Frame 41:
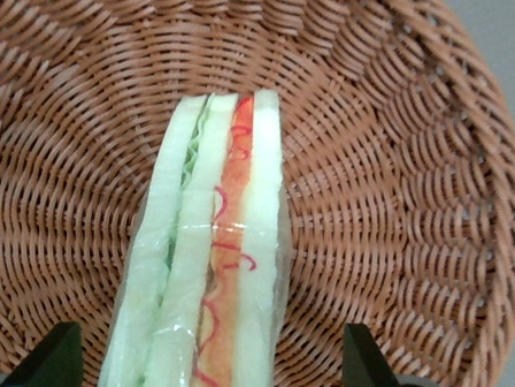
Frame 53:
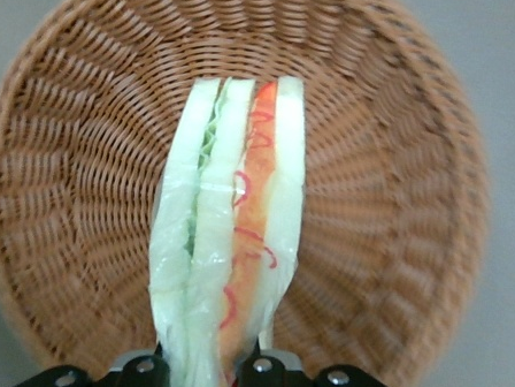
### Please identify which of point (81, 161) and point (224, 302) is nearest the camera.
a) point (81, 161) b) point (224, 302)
b

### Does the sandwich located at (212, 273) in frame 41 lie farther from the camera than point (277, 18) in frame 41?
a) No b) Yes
a

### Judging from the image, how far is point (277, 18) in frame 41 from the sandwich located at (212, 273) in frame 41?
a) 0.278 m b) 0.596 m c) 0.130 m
c

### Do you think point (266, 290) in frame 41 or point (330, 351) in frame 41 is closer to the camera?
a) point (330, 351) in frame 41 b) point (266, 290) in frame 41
b

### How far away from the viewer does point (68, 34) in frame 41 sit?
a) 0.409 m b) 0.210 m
b

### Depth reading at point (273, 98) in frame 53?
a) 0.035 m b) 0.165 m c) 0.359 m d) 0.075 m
b

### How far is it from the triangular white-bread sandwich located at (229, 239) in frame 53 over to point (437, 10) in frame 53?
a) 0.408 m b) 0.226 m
b

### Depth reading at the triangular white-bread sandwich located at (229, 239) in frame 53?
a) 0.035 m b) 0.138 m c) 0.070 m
b

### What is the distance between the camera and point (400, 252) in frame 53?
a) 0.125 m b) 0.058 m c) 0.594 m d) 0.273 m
d

